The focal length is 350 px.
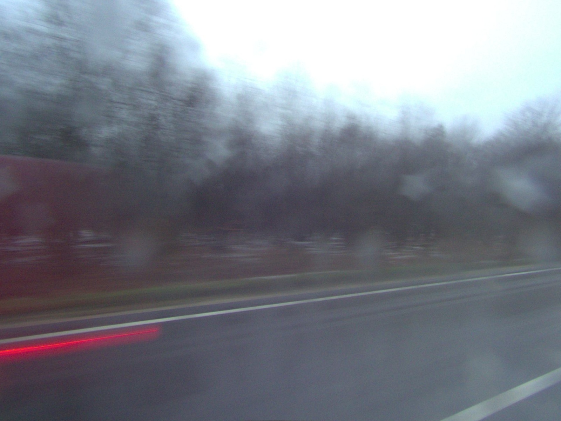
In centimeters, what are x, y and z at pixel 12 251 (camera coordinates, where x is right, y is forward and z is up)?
(-135, 172, -20)

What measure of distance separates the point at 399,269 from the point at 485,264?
148 inches

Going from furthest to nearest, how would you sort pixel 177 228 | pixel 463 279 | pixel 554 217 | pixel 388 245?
pixel 554 217 → pixel 388 245 → pixel 463 279 → pixel 177 228

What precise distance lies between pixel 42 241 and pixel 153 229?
57 centimetres

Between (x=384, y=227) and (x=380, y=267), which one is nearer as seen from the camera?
(x=380, y=267)

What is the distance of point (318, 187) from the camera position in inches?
700

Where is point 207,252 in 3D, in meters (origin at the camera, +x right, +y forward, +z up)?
(-0.47, 2.19, -0.26)

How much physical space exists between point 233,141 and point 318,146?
576cm

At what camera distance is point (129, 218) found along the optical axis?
205 centimetres

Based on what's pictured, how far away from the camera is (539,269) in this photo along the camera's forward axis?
10171 mm

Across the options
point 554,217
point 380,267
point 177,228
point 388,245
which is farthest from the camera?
point 554,217

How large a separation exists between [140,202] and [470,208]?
20.1 meters

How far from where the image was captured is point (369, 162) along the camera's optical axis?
62.7 feet

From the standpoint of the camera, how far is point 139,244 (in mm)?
2056

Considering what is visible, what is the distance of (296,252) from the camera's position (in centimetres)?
1311

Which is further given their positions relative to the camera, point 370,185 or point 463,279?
point 370,185

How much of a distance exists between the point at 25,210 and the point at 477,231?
65.7 ft

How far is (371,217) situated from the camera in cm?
2332

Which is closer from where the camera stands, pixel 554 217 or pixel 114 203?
pixel 114 203

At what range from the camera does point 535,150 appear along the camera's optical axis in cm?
2904

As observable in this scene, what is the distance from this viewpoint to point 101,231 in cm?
197

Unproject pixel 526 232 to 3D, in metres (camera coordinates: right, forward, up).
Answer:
(21.09, 29.76, -1.83)

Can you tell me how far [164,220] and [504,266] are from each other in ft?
37.5
